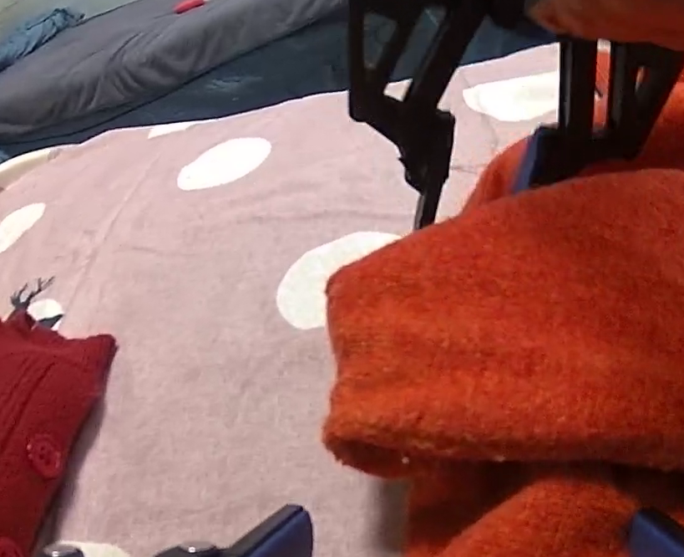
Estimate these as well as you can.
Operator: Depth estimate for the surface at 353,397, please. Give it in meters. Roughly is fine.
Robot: Roughly 0.15 meters from the viewpoint.
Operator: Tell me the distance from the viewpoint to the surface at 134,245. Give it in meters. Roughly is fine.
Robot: Approximately 0.37 meters.
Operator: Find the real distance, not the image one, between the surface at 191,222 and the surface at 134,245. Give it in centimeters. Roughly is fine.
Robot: Estimated: 4 centimeters.
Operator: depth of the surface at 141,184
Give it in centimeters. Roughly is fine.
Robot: Estimated at 44 centimeters.
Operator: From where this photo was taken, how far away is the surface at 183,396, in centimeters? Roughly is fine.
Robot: Its depth is about 25 centimeters.
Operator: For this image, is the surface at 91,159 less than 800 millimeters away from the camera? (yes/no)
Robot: yes
